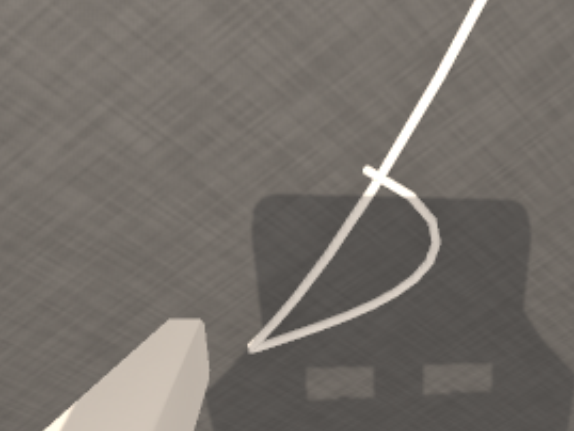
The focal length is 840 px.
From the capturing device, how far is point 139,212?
0.254 m

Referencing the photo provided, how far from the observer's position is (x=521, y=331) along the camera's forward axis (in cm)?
32.4

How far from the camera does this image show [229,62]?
221 mm

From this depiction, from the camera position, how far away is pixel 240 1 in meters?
0.208
